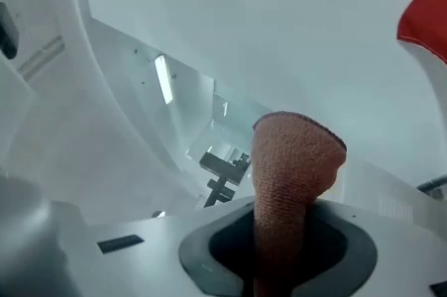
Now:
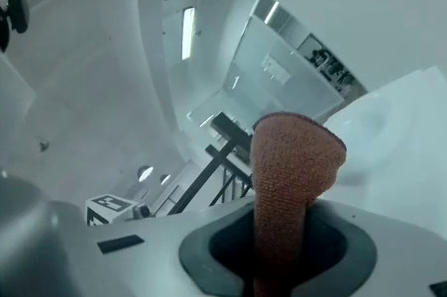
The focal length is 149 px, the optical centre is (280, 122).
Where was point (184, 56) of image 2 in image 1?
[167, 100]
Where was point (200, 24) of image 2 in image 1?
[173, 68]
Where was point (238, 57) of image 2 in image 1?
[218, 88]
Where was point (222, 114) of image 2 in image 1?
[209, 153]
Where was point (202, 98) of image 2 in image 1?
[195, 134]
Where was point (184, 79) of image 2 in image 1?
[174, 120]
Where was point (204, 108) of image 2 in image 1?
[200, 142]
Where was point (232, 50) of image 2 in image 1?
[211, 83]
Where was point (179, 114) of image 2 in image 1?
[176, 155]
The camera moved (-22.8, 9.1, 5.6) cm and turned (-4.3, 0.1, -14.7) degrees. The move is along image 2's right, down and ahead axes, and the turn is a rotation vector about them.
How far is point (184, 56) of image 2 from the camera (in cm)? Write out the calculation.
Same point in image 1: (167, 100)
Lens distortion: too large to triangulate
Estimated depth ≈ 262.4 cm
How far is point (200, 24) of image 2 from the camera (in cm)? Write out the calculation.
Same point in image 1: (173, 68)
Lens distortion: too large to triangulate
Estimated depth ≈ 252.3 cm
